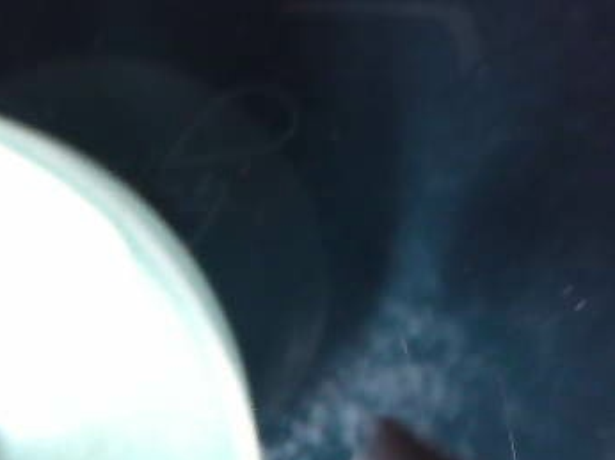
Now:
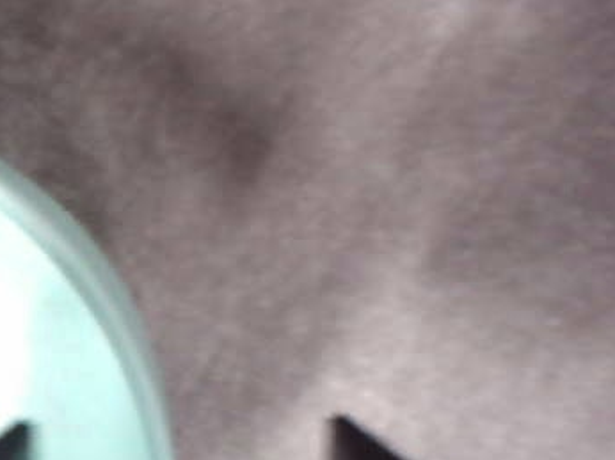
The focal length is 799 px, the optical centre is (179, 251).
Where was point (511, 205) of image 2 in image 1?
out of view
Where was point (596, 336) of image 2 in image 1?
out of view
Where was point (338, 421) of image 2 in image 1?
on the gripper
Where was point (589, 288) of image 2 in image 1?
out of view
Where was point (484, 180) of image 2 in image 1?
out of view
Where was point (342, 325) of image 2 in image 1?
out of view
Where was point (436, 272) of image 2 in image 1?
out of view
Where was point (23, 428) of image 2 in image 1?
on the gripper
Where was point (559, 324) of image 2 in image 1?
out of view
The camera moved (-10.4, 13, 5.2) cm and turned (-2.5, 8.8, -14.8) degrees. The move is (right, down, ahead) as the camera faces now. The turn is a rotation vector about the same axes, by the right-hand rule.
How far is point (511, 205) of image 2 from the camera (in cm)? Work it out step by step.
In image 1: out of view, so can't triangulate
Depth ≈ 14.8 cm
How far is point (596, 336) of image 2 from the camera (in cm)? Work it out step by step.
In image 1: out of view, so can't triangulate
Depth ≈ 15.2 cm
